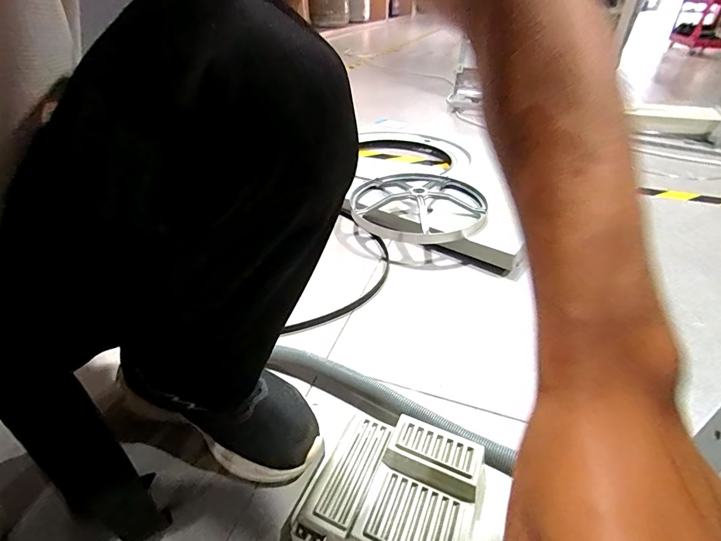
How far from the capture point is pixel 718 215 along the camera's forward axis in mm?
880

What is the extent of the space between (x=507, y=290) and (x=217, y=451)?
1.687ft

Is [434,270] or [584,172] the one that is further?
[434,270]

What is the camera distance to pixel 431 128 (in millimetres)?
1549

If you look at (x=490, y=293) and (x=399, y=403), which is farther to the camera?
(x=490, y=293)

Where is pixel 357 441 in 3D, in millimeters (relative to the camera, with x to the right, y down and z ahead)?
(-3, 176, 401)

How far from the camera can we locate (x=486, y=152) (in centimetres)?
125.7

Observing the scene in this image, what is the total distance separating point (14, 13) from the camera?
0.514 ft

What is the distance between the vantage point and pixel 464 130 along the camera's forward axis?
141.0cm

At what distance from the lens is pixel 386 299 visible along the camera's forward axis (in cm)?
74.2

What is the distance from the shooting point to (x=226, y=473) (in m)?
0.411

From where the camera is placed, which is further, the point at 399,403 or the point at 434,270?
the point at 434,270

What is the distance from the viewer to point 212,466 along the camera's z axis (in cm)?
43.0

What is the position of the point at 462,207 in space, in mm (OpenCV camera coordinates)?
(203, -126, 764)

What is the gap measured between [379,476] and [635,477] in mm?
283

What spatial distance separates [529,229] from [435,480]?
0.273 m

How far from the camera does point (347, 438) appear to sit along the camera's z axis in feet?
1.336

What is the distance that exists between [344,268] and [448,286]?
0.198 metres

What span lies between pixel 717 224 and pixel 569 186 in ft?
3.302

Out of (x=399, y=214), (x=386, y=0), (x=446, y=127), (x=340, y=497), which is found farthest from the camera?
(x=446, y=127)

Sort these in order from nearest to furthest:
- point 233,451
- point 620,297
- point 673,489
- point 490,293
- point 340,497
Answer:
1. point 673,489
2. point 620,297
3. point 340,497
4. point 233,451
5. point 490,293

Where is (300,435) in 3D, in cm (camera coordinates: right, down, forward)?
(-6.1, 17.0, 40.2)

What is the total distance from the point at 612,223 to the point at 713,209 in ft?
3.421
